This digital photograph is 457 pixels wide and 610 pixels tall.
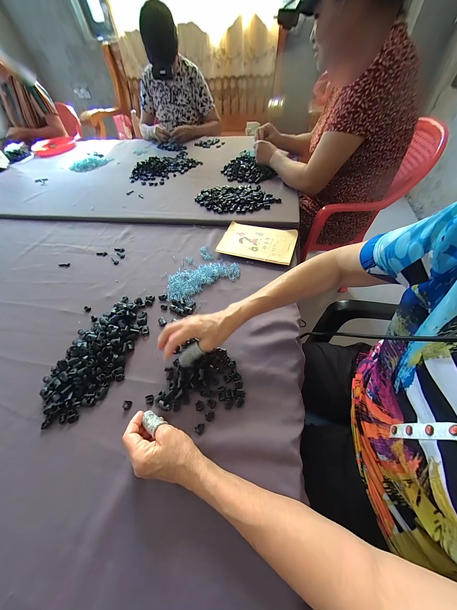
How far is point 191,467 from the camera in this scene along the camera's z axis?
0.254 meters

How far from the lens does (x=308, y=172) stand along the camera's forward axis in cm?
68.2

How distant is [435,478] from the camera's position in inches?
8.18

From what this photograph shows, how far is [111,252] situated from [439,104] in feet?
8.274

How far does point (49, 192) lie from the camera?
0.946 m

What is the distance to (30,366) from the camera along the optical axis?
16.20 inches

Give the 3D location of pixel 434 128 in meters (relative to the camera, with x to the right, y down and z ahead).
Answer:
(0.687, -0.588, 0.664)

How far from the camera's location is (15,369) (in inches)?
16.18

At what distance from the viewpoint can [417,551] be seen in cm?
27.3

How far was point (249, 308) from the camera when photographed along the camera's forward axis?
344mm

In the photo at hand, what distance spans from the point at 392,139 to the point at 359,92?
175mm

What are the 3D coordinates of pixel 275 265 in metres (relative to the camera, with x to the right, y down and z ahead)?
(0.124, -0.105, 0.528)

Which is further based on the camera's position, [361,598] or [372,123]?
[372,123]

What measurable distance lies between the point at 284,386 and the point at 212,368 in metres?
0.132

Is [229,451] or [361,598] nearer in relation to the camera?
[361,598]

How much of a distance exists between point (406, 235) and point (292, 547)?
37.5cm

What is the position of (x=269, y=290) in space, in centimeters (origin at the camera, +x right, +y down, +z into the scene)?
(7.2, -2.6, 35.3)

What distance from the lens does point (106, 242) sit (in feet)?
2.192

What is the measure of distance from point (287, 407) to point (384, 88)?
0.812 metres

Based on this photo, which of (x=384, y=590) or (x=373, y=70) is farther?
(x=373, y=70)

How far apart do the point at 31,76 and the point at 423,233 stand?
8.015 ft

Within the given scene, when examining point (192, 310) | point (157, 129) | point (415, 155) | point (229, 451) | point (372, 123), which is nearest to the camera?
point (229, 451)

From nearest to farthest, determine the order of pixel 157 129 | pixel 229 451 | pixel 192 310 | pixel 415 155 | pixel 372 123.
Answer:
1. pixel 229 451
2. pixel 192 310
3. pixel 372 123
4. pixel 415 155
5. pixel 157 129
